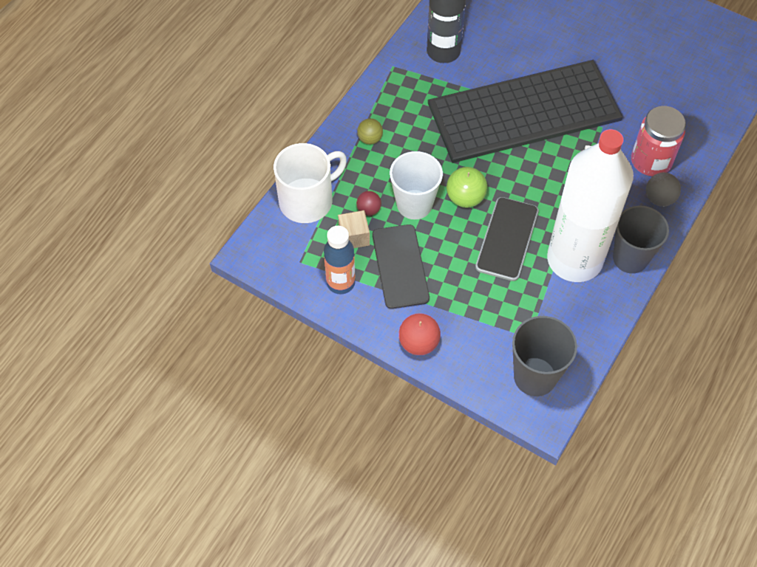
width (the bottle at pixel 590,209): 0.09 m.
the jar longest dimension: 0.12 m.
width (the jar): 0.07 m.
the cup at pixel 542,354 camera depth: 1.63 m.
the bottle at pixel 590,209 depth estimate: 1.54 m.
